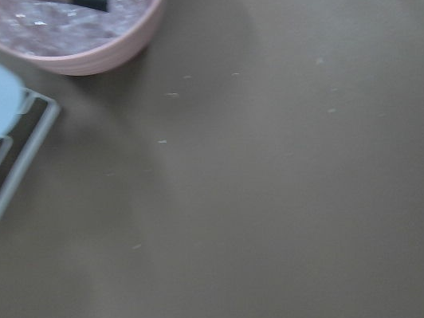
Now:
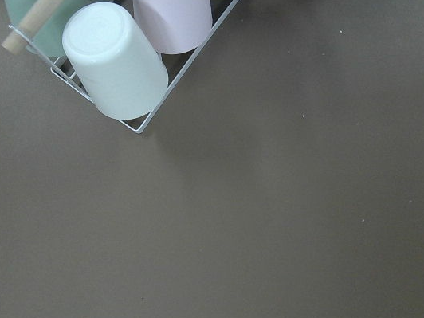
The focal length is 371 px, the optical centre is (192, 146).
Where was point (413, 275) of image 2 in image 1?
out of view
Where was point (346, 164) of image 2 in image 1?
[188, 294]
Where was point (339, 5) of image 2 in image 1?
[157, 111]
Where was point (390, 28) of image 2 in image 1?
[213, 126]
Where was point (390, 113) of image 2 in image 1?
[227, 223]
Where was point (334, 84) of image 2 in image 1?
[163, 201]
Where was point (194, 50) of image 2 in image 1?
[6, 192]
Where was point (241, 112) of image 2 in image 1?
[65, 255]
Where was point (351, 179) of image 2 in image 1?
[196, 312]
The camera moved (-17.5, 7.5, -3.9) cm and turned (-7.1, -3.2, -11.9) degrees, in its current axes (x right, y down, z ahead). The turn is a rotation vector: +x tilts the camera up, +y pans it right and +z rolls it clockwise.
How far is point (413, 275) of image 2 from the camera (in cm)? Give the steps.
In image 1: out of view, so can't triangulate
Estimated depth ~ 38.0 cm
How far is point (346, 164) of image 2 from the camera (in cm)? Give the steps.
In image 1: (188, 294)
Lens distortion: small
Without the rotation = (188, 294) rotated by (7.1, 3.2, 11.9) degrees = (184, 241)
Disparity in x = 184 - 346 = -162 px
Pixels from centre = 184 - 192 = -8 px
Depth = (focal length * move right - pixels from centre * move ahead) / disparity = (371 * (-17.5) - (-8) * (-3.9)) / (-162) = (-6492.5 - 31.2) / (-162) = -6523.7 / (-162) = 40.3 cm
